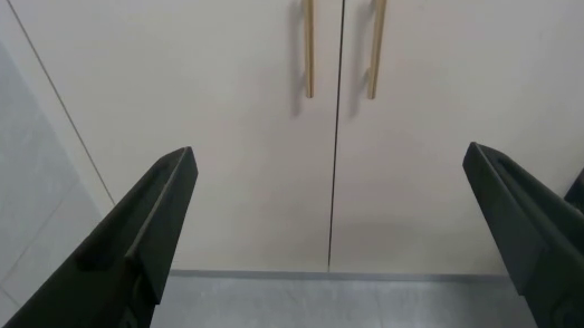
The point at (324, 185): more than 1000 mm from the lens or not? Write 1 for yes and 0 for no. 0
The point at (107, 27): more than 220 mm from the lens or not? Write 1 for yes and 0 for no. 1
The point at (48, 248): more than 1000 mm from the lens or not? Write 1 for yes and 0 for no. 0
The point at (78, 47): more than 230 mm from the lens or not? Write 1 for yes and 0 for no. 1
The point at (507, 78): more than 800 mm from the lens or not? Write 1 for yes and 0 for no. 0
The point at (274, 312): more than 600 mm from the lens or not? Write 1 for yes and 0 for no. 1
